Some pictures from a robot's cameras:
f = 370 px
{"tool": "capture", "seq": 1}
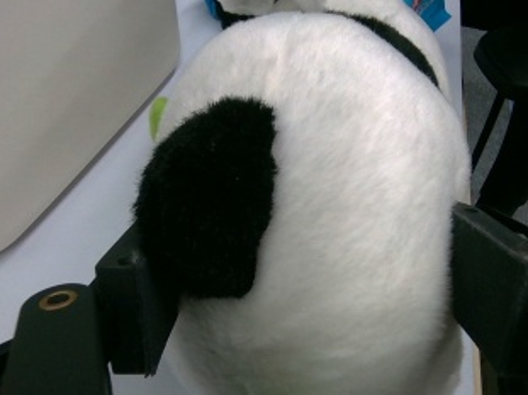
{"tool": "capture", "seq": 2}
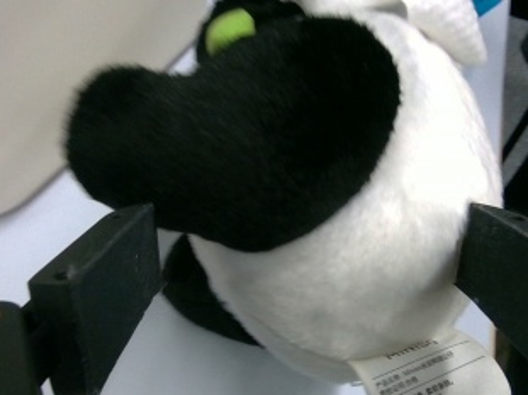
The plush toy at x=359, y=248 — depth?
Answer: about 10.4 centimeters
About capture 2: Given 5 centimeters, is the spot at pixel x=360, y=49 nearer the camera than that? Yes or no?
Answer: no
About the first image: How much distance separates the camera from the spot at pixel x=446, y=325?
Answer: about 8.3 centimeters
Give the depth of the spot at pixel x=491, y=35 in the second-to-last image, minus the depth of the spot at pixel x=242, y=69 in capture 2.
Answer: 25.5 centimeters
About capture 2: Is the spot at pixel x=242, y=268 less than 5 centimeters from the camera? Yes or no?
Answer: no
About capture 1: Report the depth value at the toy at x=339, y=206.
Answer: about 7.7 centimeters
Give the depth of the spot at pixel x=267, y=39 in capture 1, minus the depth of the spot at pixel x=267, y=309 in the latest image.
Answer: -2.6 centimeters
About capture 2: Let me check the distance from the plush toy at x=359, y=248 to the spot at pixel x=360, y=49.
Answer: about 5.4 centimeters
